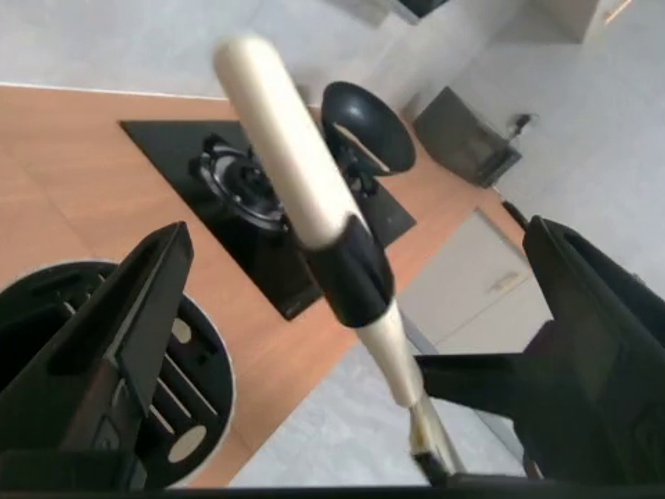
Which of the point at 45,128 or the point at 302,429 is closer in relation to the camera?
the point at 45,128

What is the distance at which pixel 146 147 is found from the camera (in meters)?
0.726

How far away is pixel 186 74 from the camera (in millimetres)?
879

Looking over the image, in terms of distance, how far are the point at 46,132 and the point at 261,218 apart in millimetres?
340

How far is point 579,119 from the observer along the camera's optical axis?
188.3 centimetres

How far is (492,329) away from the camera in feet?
6.174

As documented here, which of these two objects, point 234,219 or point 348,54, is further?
point 348,54

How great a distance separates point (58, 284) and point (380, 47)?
1300mm

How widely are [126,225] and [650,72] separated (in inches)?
78.53

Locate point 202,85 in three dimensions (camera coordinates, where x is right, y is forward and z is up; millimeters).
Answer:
(-268, 933, 340)

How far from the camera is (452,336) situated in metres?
1.994

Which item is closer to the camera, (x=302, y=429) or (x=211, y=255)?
(x=211, y=255)

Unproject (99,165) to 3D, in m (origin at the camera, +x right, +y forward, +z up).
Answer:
(-0.340, 0.653, 0.122)

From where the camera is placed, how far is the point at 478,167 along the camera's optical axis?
184.7 cm

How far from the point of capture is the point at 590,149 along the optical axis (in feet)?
6.201

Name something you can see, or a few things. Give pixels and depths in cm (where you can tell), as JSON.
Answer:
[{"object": "handle", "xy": [287, 139]}, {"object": "holder", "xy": [24, 312], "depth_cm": 23.0}, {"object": "stove", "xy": [237, 180], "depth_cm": 78.7}]

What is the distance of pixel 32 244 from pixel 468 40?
70.53 inches

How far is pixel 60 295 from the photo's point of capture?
251 mm
